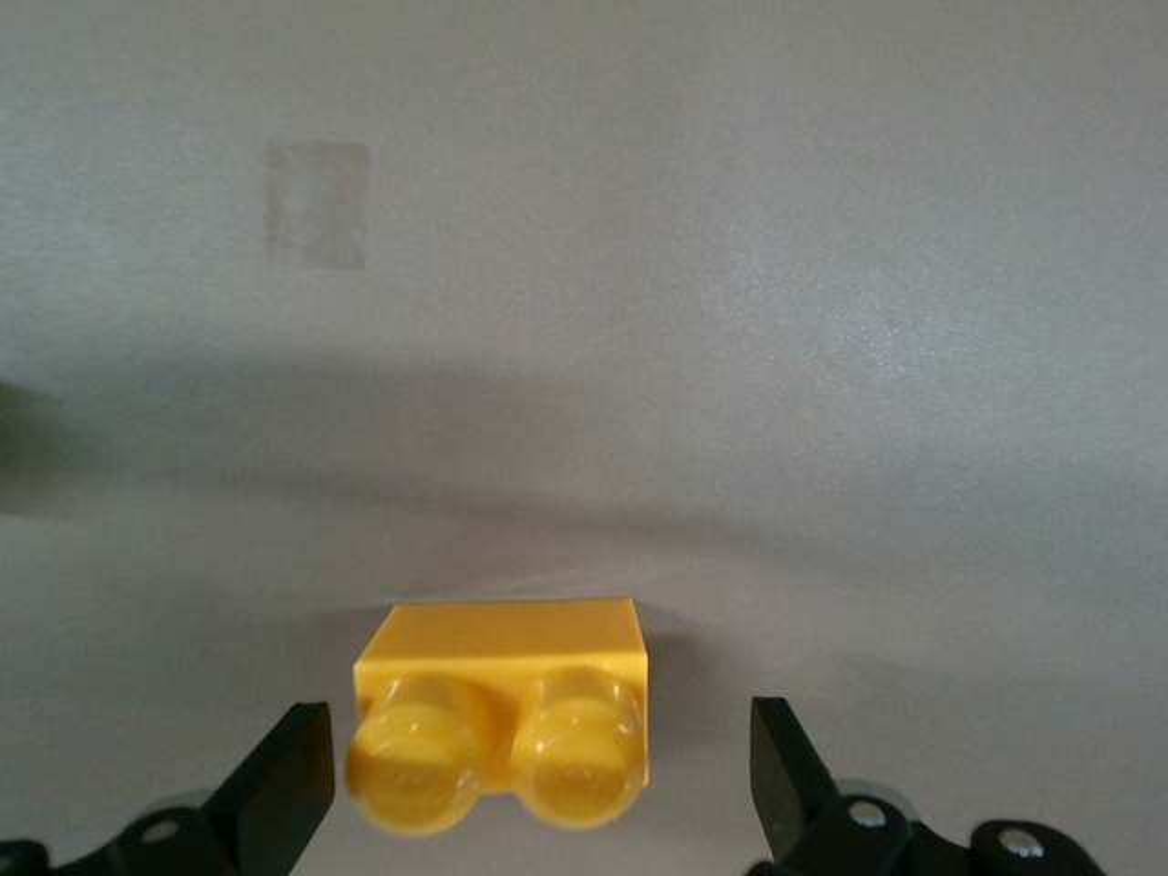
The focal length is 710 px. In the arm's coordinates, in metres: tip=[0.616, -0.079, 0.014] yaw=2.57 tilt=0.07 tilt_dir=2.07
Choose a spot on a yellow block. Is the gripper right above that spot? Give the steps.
Yellow block: at (502, 718)
Going straight down, the gripper lands at: (545, 713)
Gap right in the picture ≈ -0.008 m
Gap up in the picture ≈ 0.008 m
Picture right, in the arm's axes = (cos(yaw), sin(yaw)) = (cos(2.57), sin(2.57)) = (-0.841, 0.541)
Picture up, in the arm's axes = (-sin(yaw), cos(yaw)) = (-0.541, -0.841)
Move = gap right × picture right + gap up × picture up = -0.008 × (-0.841, 0.541) + 0.008 × (-0.541, -0.841) = (0.002, -0.011) m
New position = tip + move = (0.616, -0.079) + (0.002, -0.011) = (0.618, -0.090) m
Length of the move = √(0.002² + (-0.011)²) = 0.011 m
Lined up (within 0.02 m)? 0.011 < 0.02, so yes
